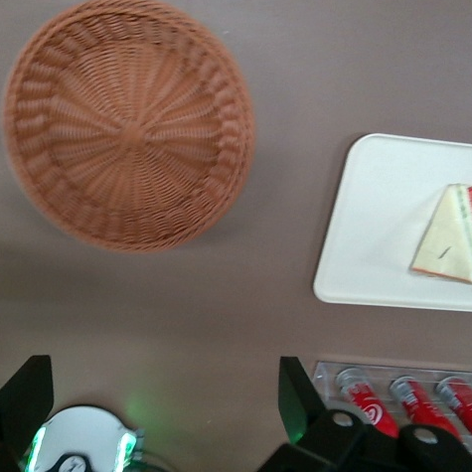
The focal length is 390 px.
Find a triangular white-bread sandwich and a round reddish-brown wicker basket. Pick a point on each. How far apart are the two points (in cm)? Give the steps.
Triangular white-bread sandwich: at (456, 247), depth ~ 52.9 cm
Round reddish-brown wicker basket: at (129, 119), depth ~ 48.3 cm
Offset in the image plane ~ 47.2 cm
Depth offset = 52.9 - 48.3 = 4.6 cm
Straight-line distance = sqrt(offset in the image plane**2 + depth offset**2) = sqrt(47.2**2 + 4.6**2) = 47.4 cm
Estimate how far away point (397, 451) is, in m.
0.097
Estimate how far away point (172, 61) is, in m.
0.457
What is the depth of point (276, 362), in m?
0.675
